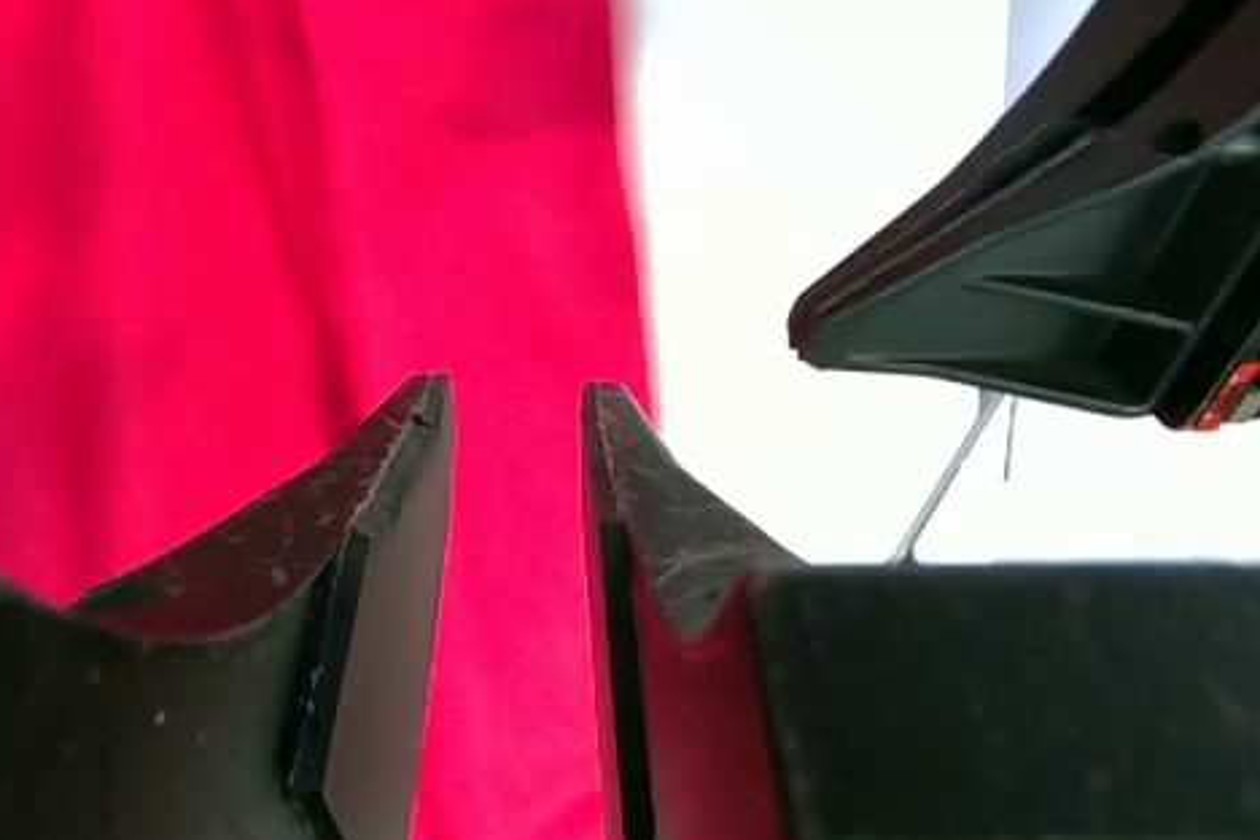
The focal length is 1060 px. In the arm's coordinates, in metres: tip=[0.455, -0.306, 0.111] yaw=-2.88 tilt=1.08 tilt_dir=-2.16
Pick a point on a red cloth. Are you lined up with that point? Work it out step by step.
Red cloth: pixel (162, 57)
Going straight down, the gripper lands at: (167, 307)
Error right in the image: about 0.002 m
Error up in the image: about 0.045 m
Image right, in the arm's axes = (cos(yaw), sin(yaw)) = (cos(-2.88), sin(-2.88)) = (-0.966, -0.259)
Image up, in the arm's axes = (-sin(yaw), cos(yaw)) = (0.259, -0.966)
Move = error right * image right + error up * image up = 0.002 * (-0.966, -0.259) + 0.045 * (0.259, -0.966) = (0.010, -0.044) m
New position = tip + move = (0.455, -0.306) + (0.010, -0.044) = (0.465, -0.350) m
Distance to move = sqrt(0.010^2 + (-0.044)^2) = 0.045 m
Lined up (within 0.02 m)? 0.045 >= 0.02, so no
